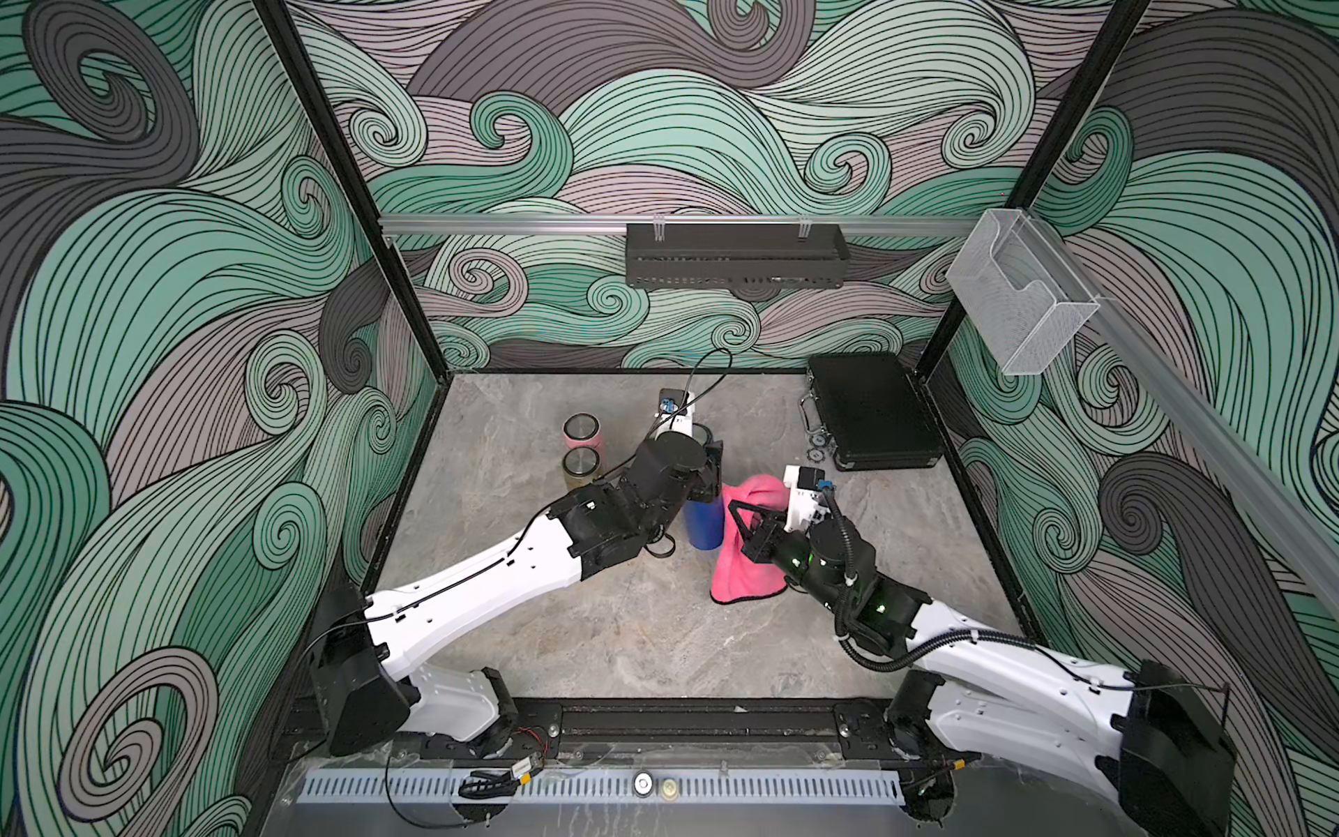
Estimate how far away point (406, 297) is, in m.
1.09
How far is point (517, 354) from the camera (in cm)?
124.3
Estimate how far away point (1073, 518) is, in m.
0.84
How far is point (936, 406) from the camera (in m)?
1.24
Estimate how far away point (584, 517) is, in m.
0.51
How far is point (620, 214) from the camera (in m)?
0.97
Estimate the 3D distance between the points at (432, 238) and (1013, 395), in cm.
117.6
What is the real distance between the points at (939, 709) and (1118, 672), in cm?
22.7
